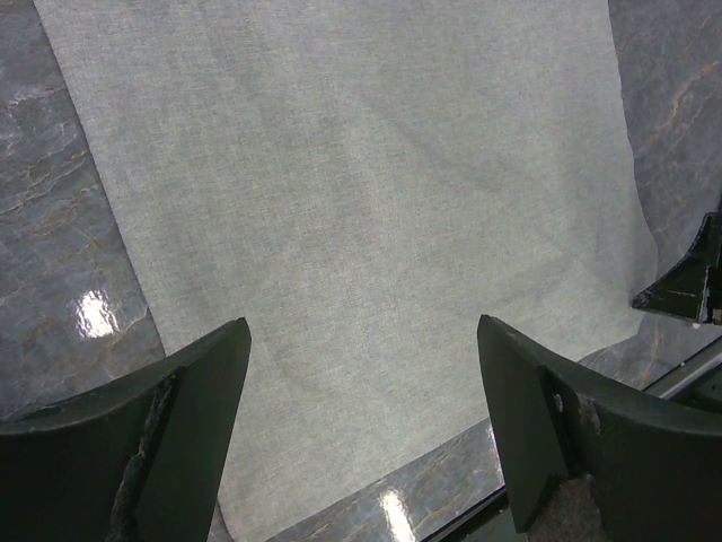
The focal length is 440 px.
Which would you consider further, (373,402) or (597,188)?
(597,188)

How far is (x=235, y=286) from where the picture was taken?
316 millimetres

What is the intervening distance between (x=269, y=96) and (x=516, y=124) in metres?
0.230

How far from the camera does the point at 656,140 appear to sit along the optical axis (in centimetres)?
49.6

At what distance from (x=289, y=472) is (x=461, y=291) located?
0.207 metres

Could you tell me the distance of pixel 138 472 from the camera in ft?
0.254

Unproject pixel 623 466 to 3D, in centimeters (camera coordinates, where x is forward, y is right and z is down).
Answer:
(6.5, 3.8, 2.9)

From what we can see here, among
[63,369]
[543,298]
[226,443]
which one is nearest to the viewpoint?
[226,443]

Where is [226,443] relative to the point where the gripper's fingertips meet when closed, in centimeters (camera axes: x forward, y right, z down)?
(-2.7, -3.8, 2.9)

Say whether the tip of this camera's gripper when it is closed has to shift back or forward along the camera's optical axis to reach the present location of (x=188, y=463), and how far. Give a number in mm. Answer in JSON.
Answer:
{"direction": "back", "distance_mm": 51}

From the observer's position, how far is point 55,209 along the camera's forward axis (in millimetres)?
269

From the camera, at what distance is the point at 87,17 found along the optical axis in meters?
0.270

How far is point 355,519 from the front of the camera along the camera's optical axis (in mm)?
367

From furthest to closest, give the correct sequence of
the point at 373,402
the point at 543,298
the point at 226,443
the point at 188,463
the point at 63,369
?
1. the point at 543,298
2. the point at 373,402
3. the point at 63,369
4. the point at 226,443
5. the point at 188,463

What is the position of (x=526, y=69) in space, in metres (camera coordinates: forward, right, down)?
(0.412, 0.149, -0.191)

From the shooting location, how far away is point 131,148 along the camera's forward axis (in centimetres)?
28.4

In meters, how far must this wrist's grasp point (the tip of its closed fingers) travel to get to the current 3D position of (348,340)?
0.208

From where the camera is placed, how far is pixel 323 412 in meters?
0.349

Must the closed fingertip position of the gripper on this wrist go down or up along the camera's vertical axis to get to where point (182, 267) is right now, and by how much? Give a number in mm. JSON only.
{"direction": "up", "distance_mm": 23}

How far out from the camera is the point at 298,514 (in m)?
0.345

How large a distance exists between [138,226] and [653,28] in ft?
1.839

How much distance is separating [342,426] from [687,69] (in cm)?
55.8

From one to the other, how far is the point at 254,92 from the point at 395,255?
16.3 cm

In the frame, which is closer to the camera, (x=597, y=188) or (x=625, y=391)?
(x=625, y=391)

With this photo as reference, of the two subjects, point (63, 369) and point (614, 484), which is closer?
point (614, 484)

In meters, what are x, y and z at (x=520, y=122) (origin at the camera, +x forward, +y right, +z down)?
(0.413, 0.144, -0.141)

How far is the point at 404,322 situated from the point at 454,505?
0.184m
